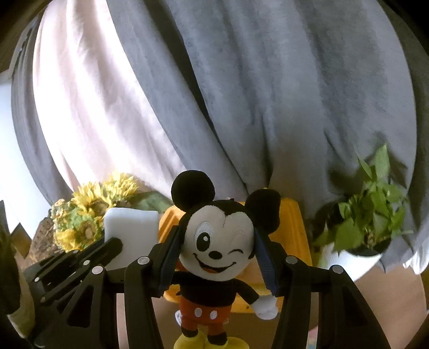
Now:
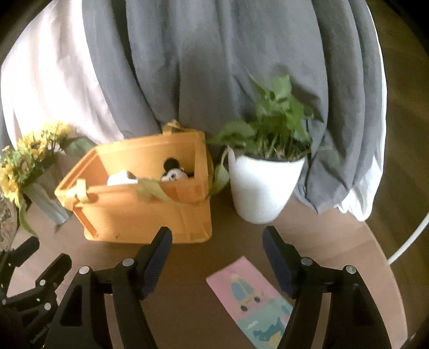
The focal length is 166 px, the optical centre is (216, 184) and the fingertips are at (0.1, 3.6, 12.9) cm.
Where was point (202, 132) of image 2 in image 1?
[295, 202]
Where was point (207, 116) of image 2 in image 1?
[300, 184]
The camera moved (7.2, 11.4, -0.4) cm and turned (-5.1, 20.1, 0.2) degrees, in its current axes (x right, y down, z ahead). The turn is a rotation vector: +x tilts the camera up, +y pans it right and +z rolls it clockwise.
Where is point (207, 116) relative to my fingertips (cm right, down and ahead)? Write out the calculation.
Match in image 1: (300, 184)
Lens distortion: too large to triangulate
Estimated depth: about 31.4 cm
Right of the camera: about -1.9 cm
Down from the camera: about -13.6 cm
Offset = (right, down, depth) - fingertips = (-1.9, -13.6, 31.4) - (0.1, 3.6, 12.9) = (-2.0, -17.2, 18.5) cm
Would closing now pinch that exact spot? no
